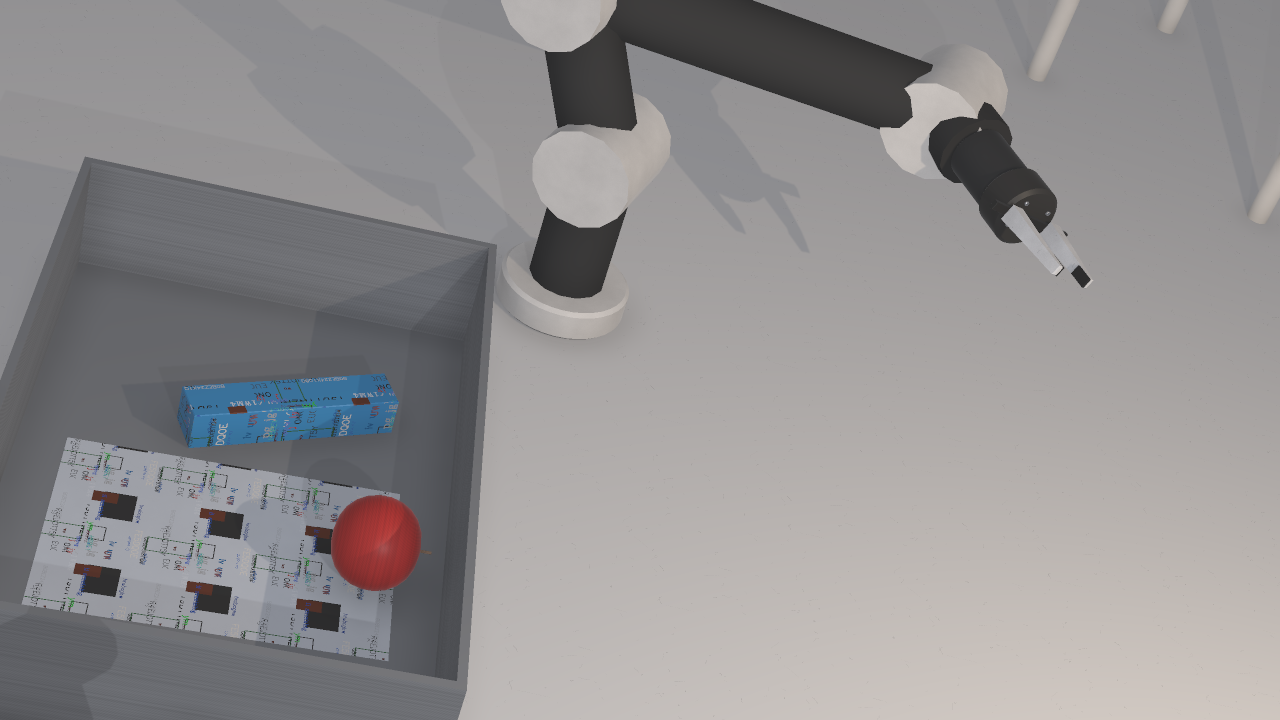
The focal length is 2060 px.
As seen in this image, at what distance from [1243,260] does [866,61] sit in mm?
853

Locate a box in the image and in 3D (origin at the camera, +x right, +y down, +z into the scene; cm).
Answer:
[286, 410], at (-32.0, 4.6, 186.1)

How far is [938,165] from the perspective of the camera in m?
2.070

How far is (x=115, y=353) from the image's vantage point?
1918 mm

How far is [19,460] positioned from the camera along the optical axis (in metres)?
1.773

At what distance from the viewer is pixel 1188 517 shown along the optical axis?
217.9 centimetres

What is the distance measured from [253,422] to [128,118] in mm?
541

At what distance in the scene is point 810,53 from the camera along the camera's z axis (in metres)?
2.026

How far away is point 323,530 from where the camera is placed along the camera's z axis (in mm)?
1805

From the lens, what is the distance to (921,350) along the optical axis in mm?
2295

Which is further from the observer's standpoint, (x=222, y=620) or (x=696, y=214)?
(x=696, y=214)

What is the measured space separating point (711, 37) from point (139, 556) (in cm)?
73.8

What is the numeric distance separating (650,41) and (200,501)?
0.620m

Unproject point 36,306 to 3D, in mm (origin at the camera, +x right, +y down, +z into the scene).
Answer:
(-516, -46, 1756)

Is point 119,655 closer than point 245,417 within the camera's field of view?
Yes

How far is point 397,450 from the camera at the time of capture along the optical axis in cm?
191.6

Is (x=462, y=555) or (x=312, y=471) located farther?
(x=312, y=471)

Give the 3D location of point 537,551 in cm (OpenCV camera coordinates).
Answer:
(-9.3, 17.4, 186.3)
